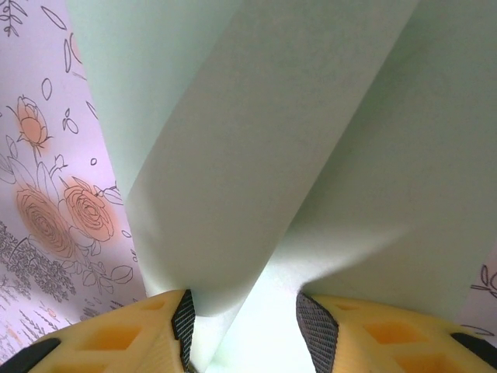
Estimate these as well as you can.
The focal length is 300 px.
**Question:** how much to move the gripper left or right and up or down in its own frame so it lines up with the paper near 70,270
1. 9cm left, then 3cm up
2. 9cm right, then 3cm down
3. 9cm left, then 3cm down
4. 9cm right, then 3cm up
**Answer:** 3. 9cm left, then 3cm down

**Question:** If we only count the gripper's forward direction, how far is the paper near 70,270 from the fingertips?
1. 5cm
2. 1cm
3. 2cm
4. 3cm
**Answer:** 1. 5cm

